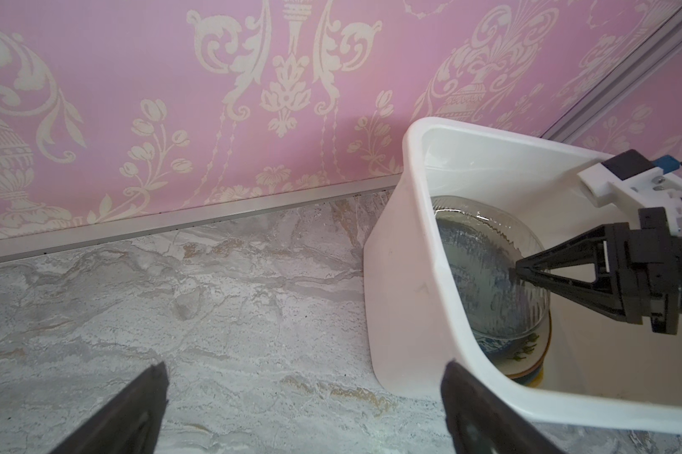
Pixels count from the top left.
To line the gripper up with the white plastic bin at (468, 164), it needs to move 7.0 in to the right.
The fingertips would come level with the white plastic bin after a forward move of 9.2 in.
